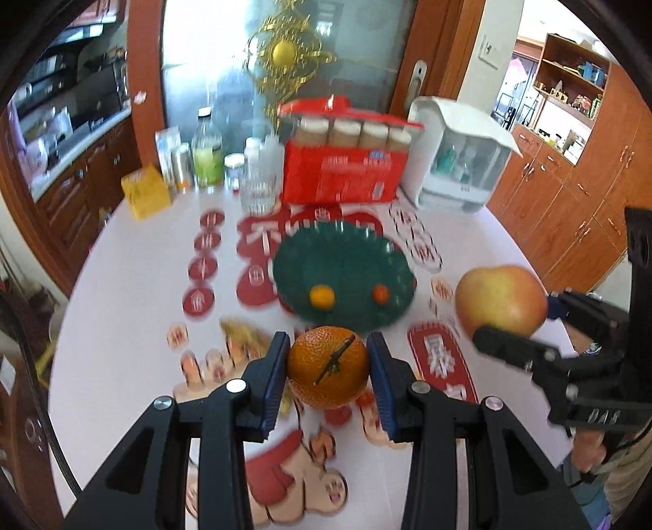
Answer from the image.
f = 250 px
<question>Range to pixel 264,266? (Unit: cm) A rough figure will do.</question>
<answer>43 cm</answer>
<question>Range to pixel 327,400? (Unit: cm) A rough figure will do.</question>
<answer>10 cm</answer>
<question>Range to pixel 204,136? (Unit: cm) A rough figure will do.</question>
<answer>45 cm</answer>
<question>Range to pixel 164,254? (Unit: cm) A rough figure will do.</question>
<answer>41 cm</answer>
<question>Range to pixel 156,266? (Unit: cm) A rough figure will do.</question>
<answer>39 cm</answer>
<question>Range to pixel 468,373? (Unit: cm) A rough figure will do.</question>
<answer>35 cm</answer>
